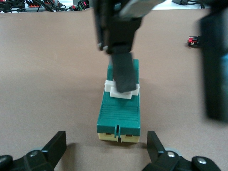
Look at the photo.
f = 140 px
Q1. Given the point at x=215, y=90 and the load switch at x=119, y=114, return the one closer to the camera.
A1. Closer: the point at x=215, y=90

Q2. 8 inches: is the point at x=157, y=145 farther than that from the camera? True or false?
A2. False

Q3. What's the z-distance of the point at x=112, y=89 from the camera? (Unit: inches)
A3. Maybe 6.4 inches.

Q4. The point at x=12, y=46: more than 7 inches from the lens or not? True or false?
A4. True

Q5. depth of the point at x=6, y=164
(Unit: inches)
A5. Maybe 3.7 inches.

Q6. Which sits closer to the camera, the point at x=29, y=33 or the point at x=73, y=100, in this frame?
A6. That's the point at x=73, y=100.

